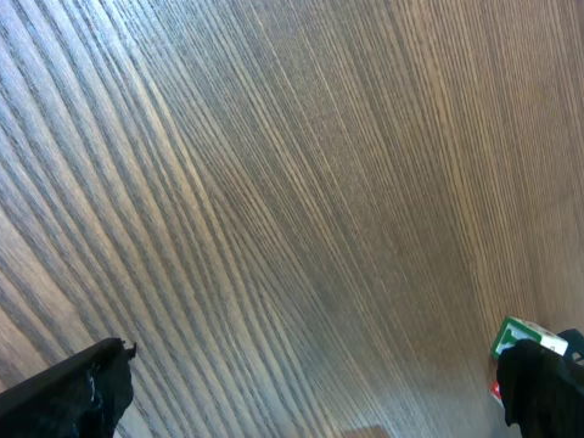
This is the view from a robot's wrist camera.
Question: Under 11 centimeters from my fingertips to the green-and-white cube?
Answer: no

